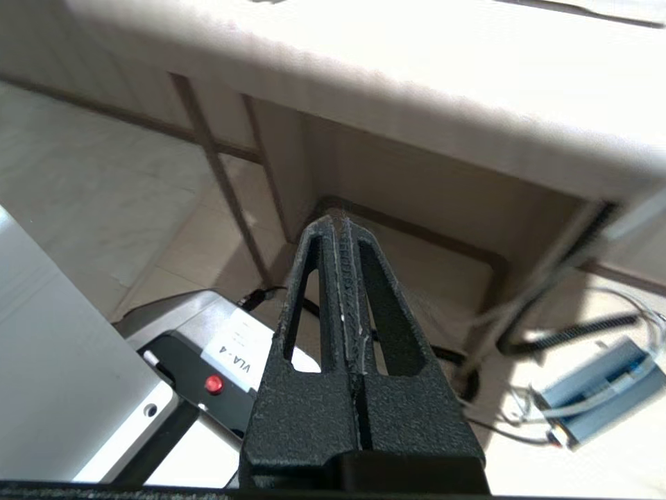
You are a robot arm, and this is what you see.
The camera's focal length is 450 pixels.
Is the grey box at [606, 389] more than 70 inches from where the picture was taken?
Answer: no
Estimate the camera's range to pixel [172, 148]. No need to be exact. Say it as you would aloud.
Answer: forty-eight inches
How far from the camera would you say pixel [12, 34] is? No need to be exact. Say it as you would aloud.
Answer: forty-seven inches
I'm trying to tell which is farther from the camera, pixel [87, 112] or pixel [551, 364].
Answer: pixel [87, 112]
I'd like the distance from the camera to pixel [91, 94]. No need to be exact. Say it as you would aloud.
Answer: fifty inches
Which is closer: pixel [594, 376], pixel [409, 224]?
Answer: pixel [594, 376]
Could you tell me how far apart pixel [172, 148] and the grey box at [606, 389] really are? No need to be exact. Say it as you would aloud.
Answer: forty-six inches
